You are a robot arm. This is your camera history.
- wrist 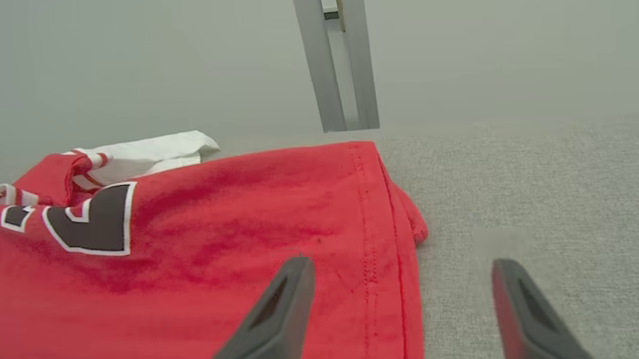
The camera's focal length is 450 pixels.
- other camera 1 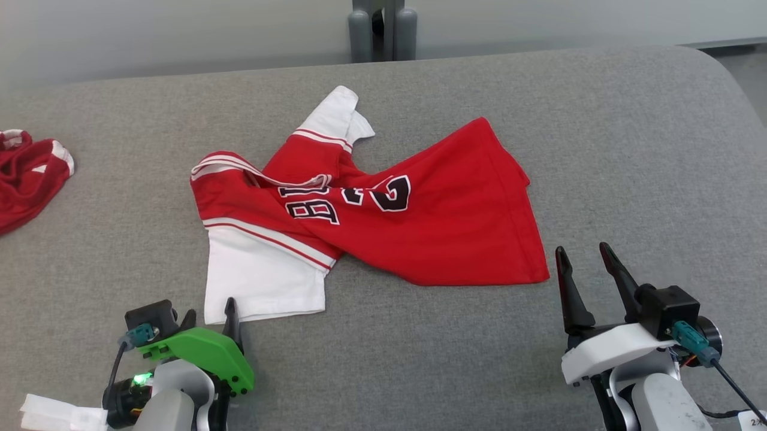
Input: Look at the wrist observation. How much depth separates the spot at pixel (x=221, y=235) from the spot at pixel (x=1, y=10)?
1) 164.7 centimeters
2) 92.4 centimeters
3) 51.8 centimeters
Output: 3
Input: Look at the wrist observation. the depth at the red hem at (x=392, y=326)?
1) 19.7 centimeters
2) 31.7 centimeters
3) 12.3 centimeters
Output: 1
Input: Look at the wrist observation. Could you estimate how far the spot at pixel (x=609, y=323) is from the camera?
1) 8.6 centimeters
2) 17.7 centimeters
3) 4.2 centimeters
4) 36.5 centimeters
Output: 2
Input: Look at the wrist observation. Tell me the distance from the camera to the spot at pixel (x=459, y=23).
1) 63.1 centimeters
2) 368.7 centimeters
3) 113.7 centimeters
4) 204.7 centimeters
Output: 1
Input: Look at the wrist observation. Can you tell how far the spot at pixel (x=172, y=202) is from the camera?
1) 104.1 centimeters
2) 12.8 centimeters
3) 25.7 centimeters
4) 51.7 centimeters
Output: 3
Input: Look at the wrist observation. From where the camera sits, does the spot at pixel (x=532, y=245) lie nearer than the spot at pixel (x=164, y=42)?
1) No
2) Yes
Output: 2
